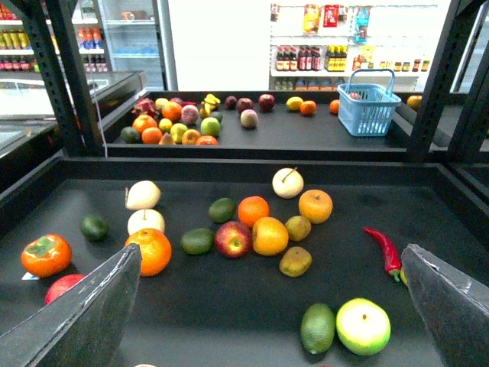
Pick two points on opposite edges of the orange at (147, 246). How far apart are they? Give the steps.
Real size ~ 9.5 cm
Endpoints: (139, 230), (161, 270)
Size in the image = sqrt((161 - 139)**2 + (270 - 230)**2) = 46 px
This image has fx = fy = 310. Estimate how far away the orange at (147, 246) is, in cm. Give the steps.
Depth = focal length * real size / size in the image = 310 * 9.5 / 46 = 64.0 cm
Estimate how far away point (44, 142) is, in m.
1.045
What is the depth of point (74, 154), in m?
1.004
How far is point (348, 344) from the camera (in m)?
0.487
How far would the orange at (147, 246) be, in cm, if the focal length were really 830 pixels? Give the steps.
Depth = focal length * real size / size in the image = 830 * 9.5 / 46 = 171.4 cm
